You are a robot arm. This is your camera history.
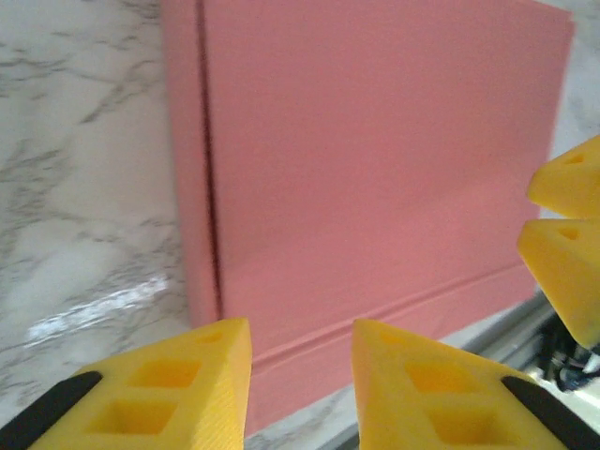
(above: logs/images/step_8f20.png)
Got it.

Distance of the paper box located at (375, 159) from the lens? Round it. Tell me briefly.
17 cm.
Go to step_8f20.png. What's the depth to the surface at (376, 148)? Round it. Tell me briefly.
Looks like 17 cm.
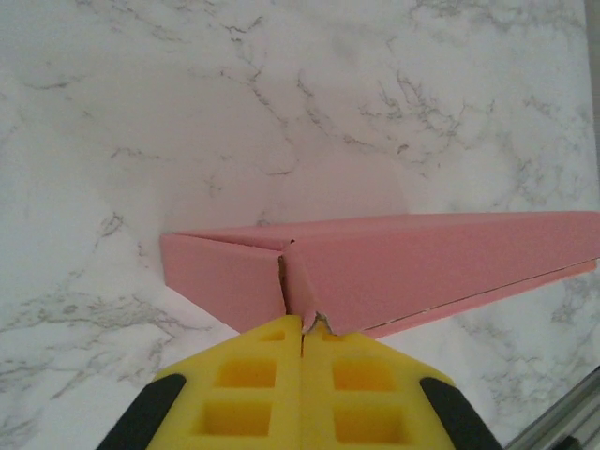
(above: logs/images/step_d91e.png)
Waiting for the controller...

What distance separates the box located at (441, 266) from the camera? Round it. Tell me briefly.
Close to 12 cm.
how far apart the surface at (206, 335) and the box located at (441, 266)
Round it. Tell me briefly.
I get 14 cm.
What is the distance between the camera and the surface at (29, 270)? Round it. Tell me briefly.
Around 17 cm.
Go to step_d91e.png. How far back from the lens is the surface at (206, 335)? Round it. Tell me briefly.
Maybe 21 cm.
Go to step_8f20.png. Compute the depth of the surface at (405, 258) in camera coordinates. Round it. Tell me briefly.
19 cm from the camera.
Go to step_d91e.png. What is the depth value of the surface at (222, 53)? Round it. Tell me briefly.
Depth: 22 cm.
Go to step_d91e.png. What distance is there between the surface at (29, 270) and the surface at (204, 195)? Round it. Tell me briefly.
Best guess: 9 cm.
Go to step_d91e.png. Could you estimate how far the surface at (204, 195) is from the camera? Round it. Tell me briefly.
That's 21 cm.
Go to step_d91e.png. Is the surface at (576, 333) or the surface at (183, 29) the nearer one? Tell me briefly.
The surface at (183, 29).
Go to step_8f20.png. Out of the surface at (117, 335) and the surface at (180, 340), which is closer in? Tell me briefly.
Should be the surface at (180, 340).
